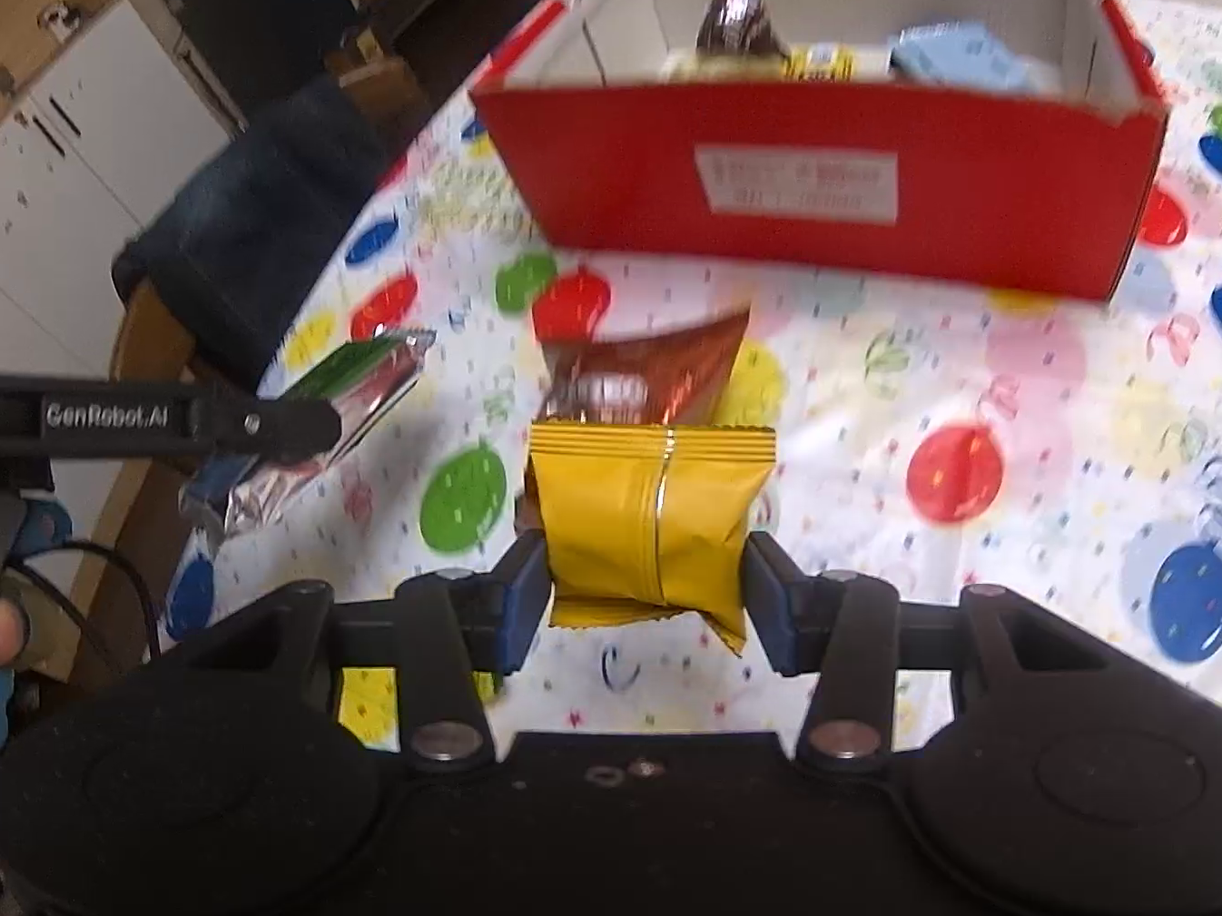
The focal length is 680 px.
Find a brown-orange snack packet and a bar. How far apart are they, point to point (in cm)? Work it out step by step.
Brown-orange snack packet: at (653, 369), depth ≈ 23.6 cm
Bar: at (345, 373), depth ≈ 23.2 cm
Difference across the image ≈ 11.3 cm
Depth difference = 23.6 - 23.2 = 0.4 cm
Total distance = sqrt(difference across the image^2 + depth difference^2) = sqrt(11.3^2 + 0.4^2) = 11.3 cm
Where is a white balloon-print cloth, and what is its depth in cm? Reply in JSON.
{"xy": [1026, 406], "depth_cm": 23.5}
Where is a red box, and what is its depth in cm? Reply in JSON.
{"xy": [827, 179], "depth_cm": 24.6}
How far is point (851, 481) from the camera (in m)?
0.242
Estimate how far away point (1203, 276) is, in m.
0.235
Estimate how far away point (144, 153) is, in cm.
140.3
